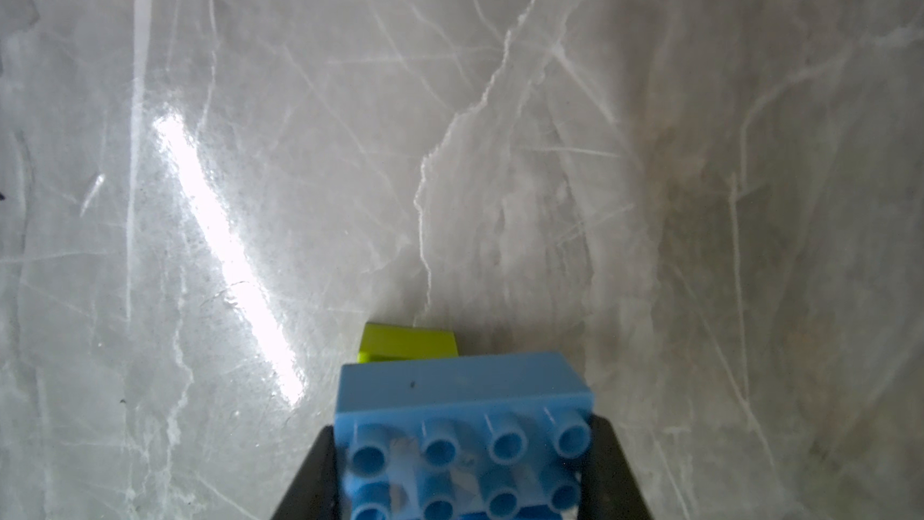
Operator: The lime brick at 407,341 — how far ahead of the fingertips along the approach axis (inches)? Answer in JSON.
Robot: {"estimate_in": 1.2}
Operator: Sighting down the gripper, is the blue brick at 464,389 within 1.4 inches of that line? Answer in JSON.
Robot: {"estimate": true}
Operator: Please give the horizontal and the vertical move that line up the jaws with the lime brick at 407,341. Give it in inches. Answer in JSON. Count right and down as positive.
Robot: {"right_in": -0.2, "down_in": -0.3}
